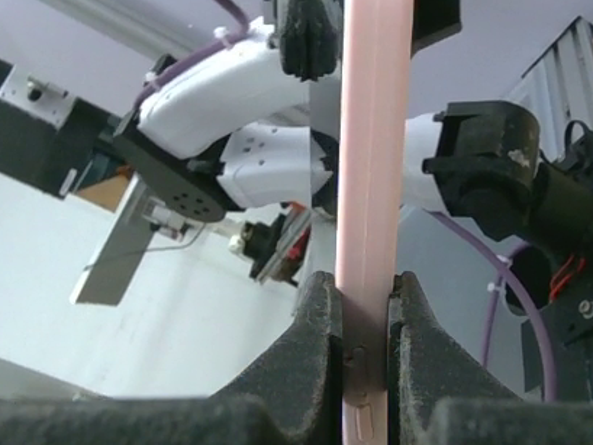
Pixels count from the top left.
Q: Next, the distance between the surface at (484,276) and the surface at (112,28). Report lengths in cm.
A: 53 centimeters
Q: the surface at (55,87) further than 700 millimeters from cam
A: yes
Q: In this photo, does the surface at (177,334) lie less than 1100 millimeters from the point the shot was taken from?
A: no
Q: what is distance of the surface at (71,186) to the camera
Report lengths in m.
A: 1.25 meters
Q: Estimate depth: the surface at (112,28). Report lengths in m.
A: 0.78 meters
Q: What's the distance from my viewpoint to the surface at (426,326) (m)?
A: 0.10 meters
